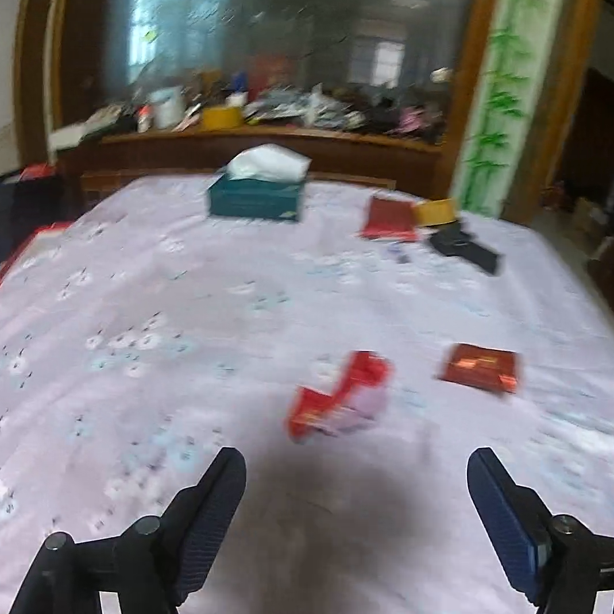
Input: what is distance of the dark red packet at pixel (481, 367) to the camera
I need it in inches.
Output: 11.2 in.
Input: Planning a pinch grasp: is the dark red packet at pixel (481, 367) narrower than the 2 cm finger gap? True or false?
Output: False.
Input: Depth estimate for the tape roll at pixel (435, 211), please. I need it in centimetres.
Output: 51.9 cm.
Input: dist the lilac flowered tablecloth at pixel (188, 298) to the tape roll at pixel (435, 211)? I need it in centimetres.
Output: 39.2 cm.
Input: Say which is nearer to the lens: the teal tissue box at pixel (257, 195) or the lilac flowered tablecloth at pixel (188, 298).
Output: The lilac flowered tablecloth.
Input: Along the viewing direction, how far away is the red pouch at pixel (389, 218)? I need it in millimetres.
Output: 511 mm.
